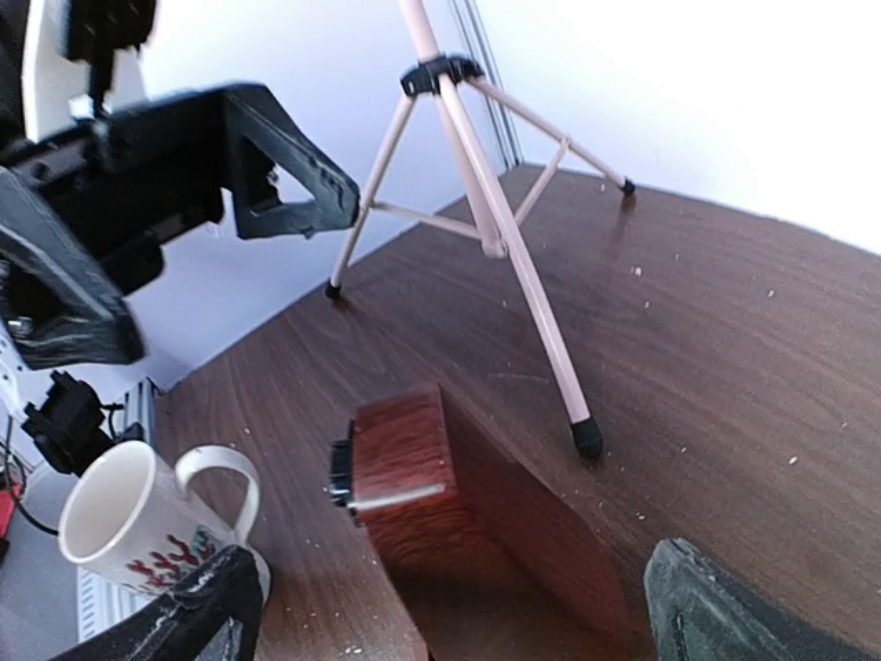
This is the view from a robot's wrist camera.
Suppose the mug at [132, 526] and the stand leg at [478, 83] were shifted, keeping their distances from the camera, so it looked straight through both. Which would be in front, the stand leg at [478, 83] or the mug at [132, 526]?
The mug
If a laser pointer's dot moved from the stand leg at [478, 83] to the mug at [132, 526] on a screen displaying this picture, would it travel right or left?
Left
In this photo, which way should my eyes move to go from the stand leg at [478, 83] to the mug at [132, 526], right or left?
Left
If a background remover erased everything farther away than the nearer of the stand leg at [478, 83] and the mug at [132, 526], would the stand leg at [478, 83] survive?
No
